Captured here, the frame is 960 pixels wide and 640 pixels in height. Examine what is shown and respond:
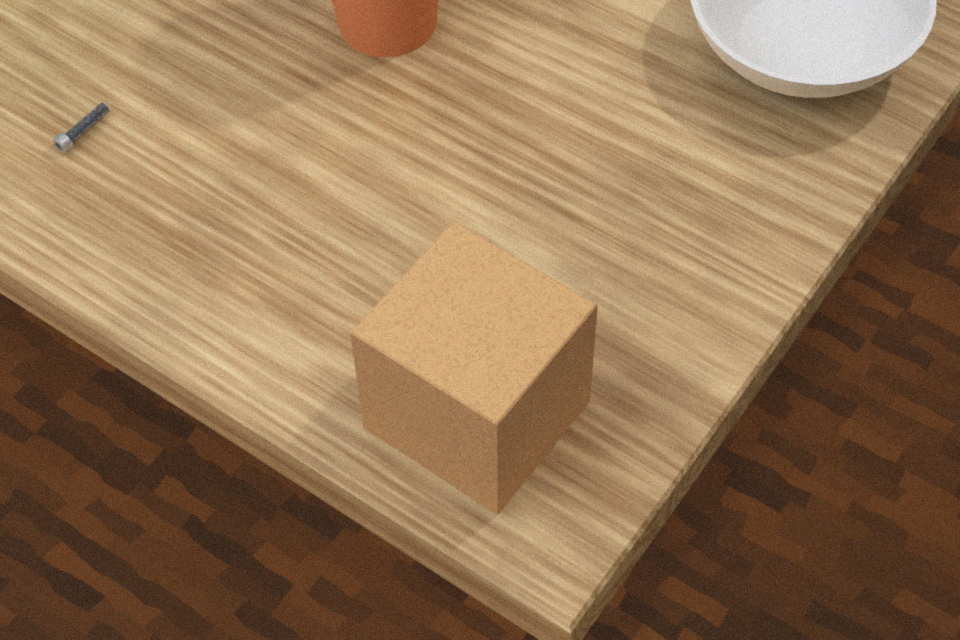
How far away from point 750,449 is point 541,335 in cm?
90.4

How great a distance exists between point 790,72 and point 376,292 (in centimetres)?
23.7

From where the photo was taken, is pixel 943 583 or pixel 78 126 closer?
pixel 78 126

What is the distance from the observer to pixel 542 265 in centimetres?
78.9

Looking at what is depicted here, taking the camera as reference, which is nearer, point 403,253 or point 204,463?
point 403,253

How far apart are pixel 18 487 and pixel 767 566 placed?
66.6cm

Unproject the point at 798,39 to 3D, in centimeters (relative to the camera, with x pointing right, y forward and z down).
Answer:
(15.9, 85.8, -14.0)

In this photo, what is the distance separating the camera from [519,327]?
0.68m

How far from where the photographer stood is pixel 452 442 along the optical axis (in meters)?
0.69

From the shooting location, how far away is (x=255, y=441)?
75.2 cm

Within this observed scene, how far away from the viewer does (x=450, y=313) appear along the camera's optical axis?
0.68 m

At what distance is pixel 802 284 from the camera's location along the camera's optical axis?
781 mm

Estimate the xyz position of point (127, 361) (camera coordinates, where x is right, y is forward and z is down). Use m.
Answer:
(-0.160, 0.778, 0.019)

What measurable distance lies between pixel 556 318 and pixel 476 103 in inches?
7.73

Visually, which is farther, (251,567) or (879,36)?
(251,567)

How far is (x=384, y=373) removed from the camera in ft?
2.25

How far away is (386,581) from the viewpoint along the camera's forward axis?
1.48 meters
